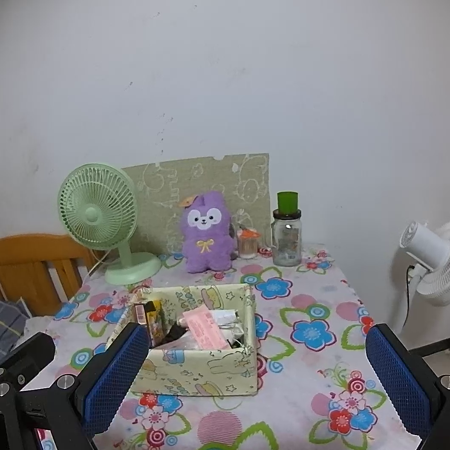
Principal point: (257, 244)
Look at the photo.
**Question:** Estimate the camera-relative 3D coordinates of the purple plush bunny. Units: cm. Axes: x right, y down, z forward.
**Answer:** -13.1, -7.5, 66.5

**Question:** How is the pink packet positioned relative to the camera? Give its x, y, z in cm, where the axes are x right, y down, z forward.
**Answer:** -7.2, 11.3, 35.3

